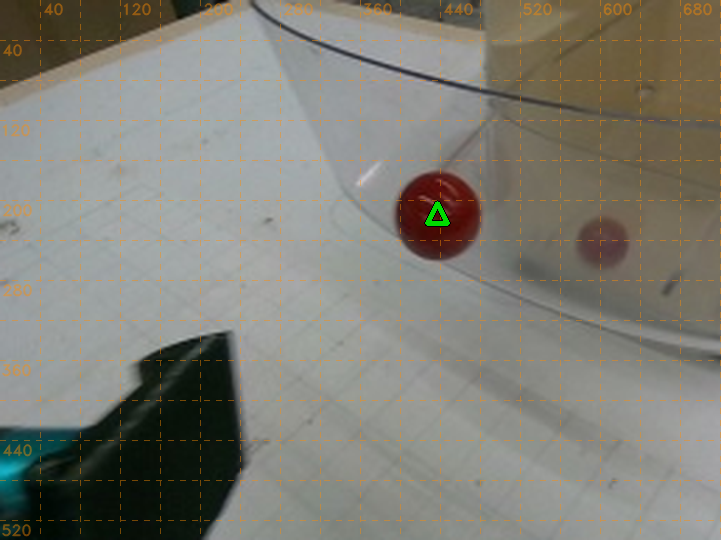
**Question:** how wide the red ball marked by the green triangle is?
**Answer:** Best guess: 1.6 centimetres.

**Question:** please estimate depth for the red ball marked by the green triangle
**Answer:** Looks like 11.7 centimetres.

